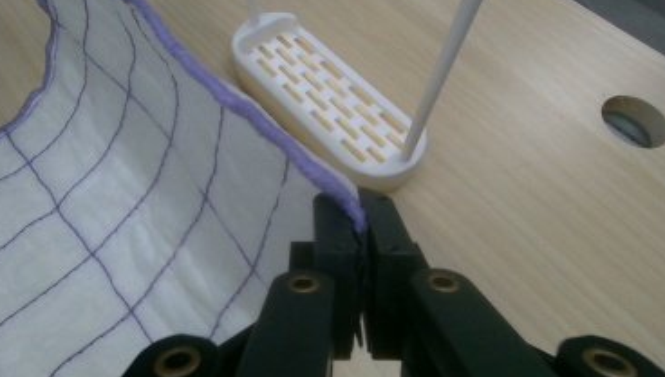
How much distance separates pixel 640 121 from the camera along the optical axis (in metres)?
0.315

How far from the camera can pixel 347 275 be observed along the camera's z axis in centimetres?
7.8

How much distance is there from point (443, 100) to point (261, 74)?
0.138m

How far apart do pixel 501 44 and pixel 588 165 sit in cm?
12.3

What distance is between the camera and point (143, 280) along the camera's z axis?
222mm

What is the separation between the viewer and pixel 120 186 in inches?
9.84

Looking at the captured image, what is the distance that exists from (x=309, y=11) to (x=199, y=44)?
0.099 m

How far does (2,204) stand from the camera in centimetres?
23.8

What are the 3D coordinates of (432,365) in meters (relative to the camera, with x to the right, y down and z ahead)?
(0.016, 0.029, 0.065)

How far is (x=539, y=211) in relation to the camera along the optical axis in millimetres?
264

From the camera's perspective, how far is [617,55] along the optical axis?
340 millimetres

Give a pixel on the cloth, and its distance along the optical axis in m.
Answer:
[109, 220], 0.238 m

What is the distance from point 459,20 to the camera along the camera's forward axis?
157 millimetres

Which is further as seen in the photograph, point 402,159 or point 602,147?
point 602,147

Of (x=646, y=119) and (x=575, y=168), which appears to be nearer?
(x=575, y=168)

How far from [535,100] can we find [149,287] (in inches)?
11.96

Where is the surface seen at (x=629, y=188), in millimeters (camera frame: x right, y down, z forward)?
(203, 0, 278)

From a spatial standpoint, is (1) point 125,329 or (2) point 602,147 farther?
(2) point 602,147
